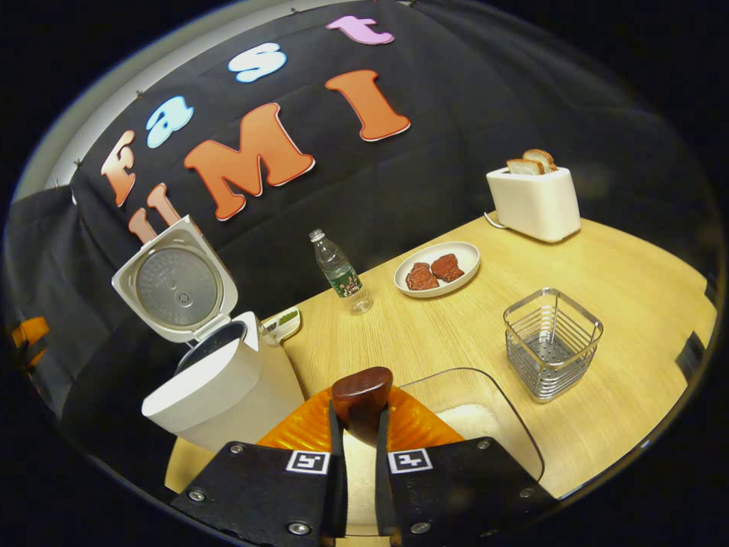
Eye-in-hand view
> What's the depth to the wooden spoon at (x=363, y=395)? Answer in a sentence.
Relative to the camera, the wooden spoon at (x=363, y=395) sits at a depth of 9.7 centimetres.
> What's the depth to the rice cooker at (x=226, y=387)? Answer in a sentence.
Relative to the camera, the rice cooker at (x=226, y=387) sits at a depth of 20.5 centimetres.
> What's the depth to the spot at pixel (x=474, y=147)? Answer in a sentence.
Relative to the camera, the spot at pixel (x=474, y=147) sits at a depth of 59.9 centimetres.
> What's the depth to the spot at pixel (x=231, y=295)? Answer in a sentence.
Relative to the camera, the spot at pixel (x=231, y=295) sits at a depth of 44.9 centimetres.
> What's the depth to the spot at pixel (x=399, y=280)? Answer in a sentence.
Relative to the camera, the spot at pixel (x=399, y=280) sits at a depth of 57.8 centimetres.
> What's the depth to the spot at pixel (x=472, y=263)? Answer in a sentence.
Relative to the camera, the spot at pixel (x=472, y=263) sits at a depth of 49.7 centimetres.
